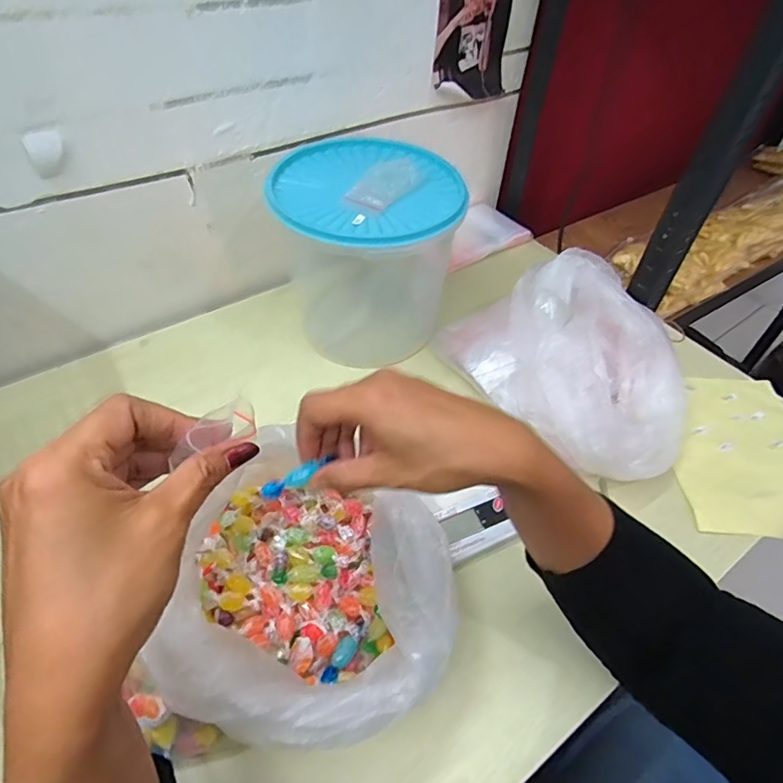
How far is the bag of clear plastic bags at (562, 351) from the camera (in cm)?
54.7
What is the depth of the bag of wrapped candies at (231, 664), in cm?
37.6
